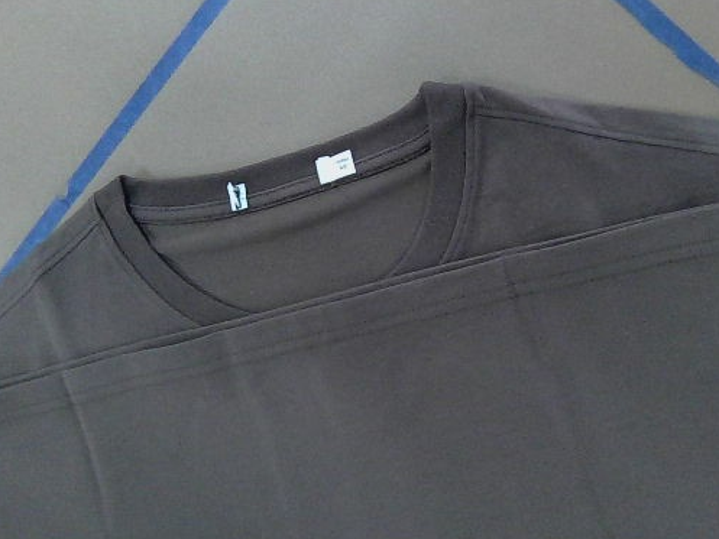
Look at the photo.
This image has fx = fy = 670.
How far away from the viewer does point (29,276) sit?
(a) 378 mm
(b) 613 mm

a

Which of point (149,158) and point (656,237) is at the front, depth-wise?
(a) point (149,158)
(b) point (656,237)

b

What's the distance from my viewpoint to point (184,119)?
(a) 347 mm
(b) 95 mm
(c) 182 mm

a

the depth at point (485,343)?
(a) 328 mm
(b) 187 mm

a

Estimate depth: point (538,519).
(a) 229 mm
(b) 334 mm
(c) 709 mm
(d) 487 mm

b

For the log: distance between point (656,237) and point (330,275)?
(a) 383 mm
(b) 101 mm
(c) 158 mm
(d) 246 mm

c

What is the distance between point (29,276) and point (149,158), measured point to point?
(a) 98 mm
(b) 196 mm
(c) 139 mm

a

